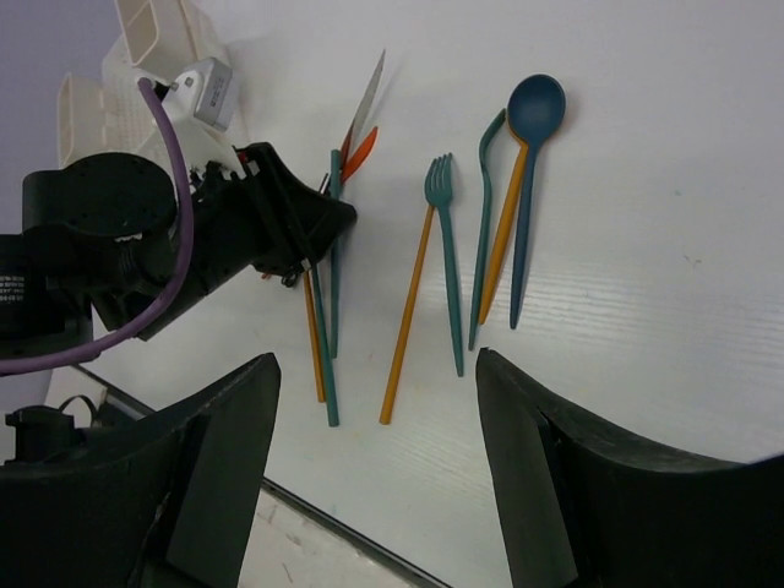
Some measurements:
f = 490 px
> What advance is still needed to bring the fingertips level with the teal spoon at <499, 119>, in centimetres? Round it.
25 cm.
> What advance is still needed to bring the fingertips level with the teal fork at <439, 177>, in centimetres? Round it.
23 cm.
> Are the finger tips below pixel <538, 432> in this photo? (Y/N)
N.
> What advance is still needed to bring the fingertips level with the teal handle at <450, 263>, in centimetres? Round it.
17 cm.
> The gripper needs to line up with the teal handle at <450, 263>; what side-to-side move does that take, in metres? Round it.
Right 0.05 m.
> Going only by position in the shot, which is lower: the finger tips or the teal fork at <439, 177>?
The finger tips.
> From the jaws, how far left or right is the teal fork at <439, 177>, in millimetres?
Right 41 mm.
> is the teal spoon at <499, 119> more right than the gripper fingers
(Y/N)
Y.
